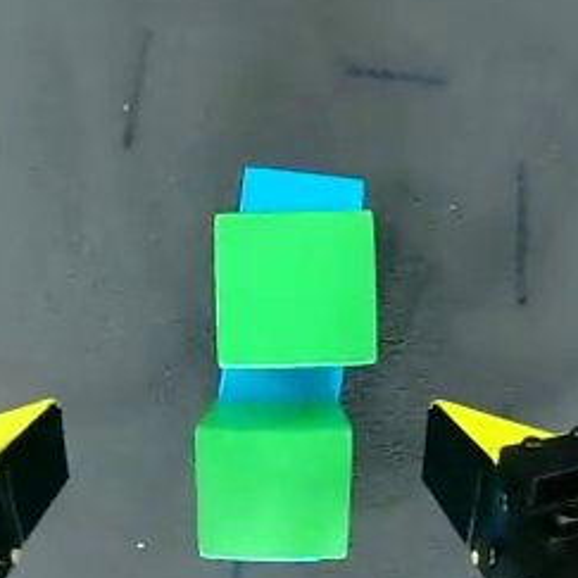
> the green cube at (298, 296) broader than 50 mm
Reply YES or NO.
NO
